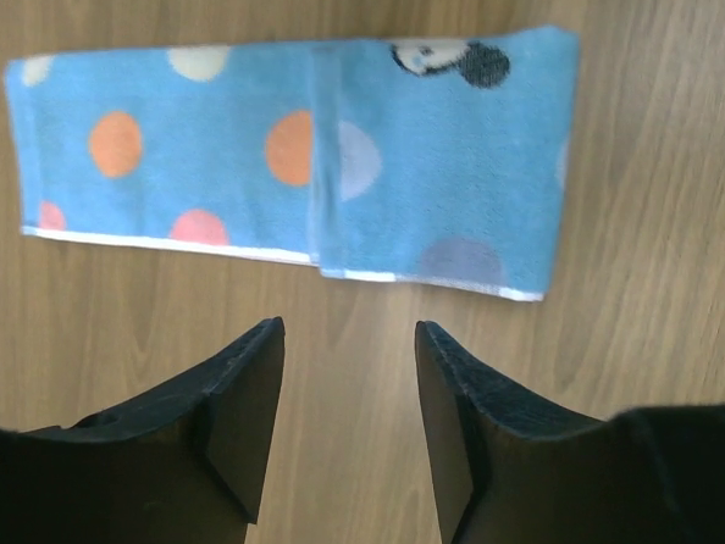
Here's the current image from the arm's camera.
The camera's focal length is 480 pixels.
Prompt: Report the depth value at point x=116, y=354.
Response: About 14.0 inches.

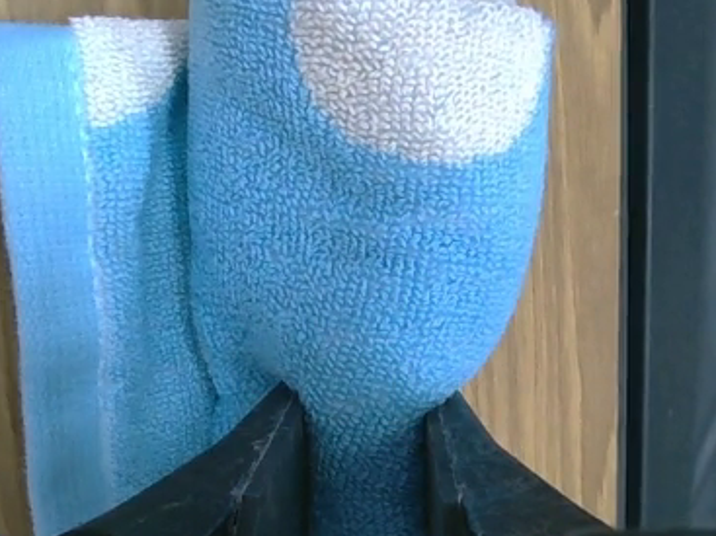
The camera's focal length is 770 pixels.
Prompt: Report the depth value at point x=689, y=400.
Response: About 12.0 inches.

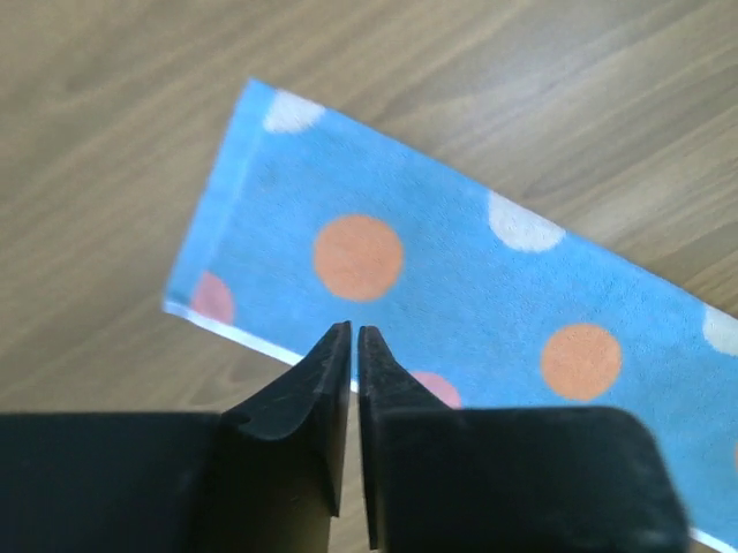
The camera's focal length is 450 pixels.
Prompt: Report the depth value at point x=283, y=84.
Response: About 8.5 inches.

